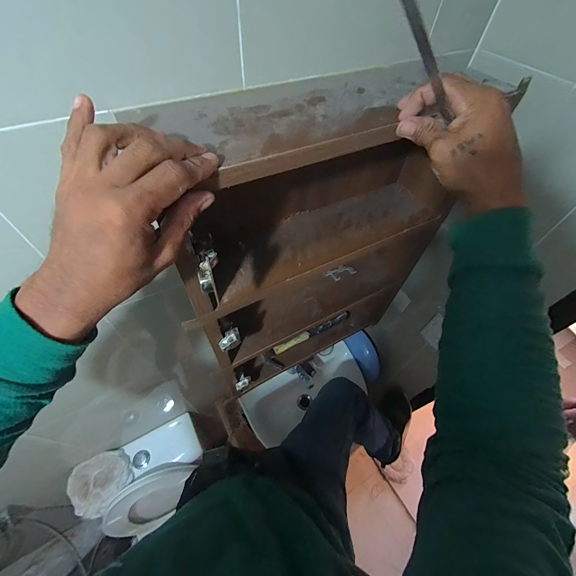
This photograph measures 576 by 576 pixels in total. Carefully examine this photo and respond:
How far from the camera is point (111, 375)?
135.0 centimetres

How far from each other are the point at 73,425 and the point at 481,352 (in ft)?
4.243

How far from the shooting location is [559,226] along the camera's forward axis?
0.454 m

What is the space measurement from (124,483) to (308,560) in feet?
2.853

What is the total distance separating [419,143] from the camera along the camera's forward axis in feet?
1.013

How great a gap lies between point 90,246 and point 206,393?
1.196m

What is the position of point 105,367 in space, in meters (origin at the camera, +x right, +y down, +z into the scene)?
(-0.869, 0.380, 1.340)

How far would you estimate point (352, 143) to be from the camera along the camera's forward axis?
0.946 feet

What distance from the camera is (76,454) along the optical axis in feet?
3.298

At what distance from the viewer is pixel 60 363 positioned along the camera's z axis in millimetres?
223

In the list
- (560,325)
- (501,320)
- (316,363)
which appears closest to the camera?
(501,320)

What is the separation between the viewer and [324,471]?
0.537 meters

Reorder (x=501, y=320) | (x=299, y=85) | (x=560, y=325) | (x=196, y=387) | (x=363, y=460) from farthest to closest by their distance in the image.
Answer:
(x=363, y=460) → (x=196, y=387) → (x=560, y=325) → (x=299, y=85) → (x=501, y=320)

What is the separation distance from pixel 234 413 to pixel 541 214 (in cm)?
102.6

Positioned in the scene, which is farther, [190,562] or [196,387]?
[196,387]

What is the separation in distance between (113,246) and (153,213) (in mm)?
35

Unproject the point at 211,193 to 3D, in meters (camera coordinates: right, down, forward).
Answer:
(-0.068, -0.084, 0.249)

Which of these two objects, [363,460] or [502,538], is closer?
[502,538]

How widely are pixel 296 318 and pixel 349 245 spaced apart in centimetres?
22.2

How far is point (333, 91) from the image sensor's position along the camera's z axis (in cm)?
34.9

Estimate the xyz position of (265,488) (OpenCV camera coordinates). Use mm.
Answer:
(-34, 296, 415)

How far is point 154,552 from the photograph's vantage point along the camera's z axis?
282 mm

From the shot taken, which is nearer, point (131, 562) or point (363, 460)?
point (131, 562)
